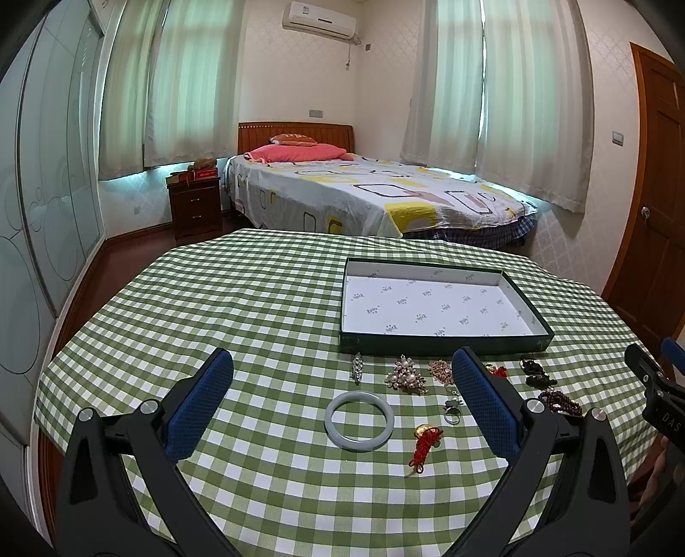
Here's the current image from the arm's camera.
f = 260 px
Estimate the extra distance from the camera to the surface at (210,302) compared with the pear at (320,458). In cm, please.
Not in view.
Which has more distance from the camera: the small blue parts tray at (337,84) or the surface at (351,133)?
Can't see any small blue parts tray.
